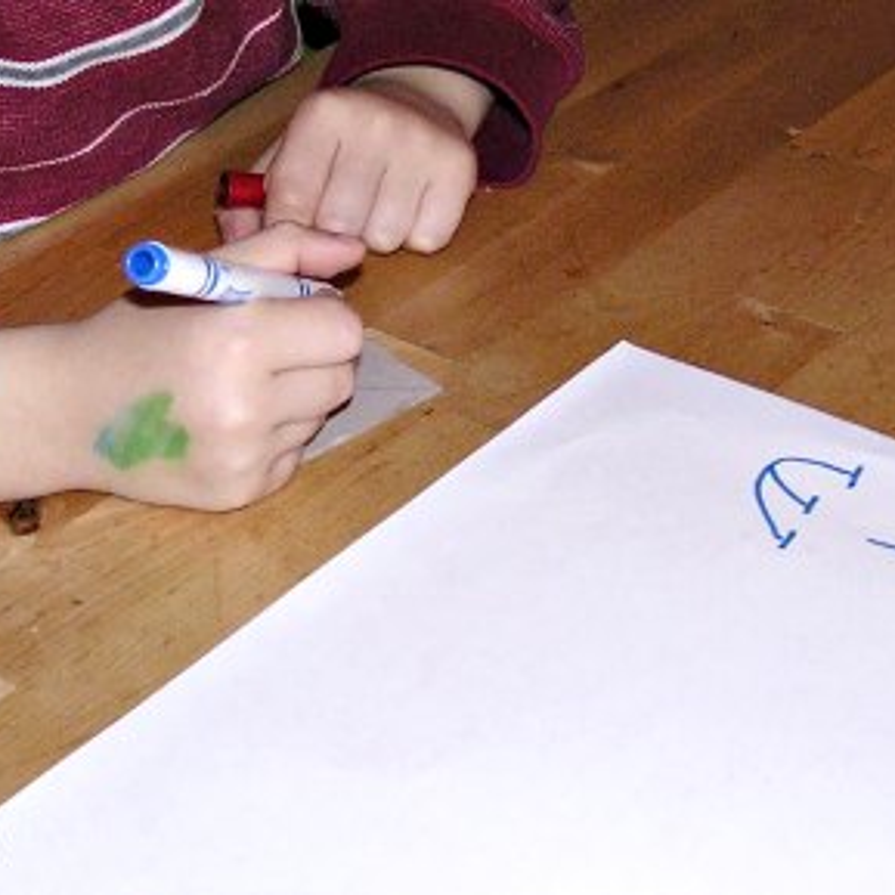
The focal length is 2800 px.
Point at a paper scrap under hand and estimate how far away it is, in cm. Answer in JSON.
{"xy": [373, 397], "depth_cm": 77.0}
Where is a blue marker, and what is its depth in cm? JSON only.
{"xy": [212, 277], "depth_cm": 72.0}
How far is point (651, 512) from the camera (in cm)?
71.4
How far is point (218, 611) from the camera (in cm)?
69.3
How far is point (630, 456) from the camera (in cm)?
73.3
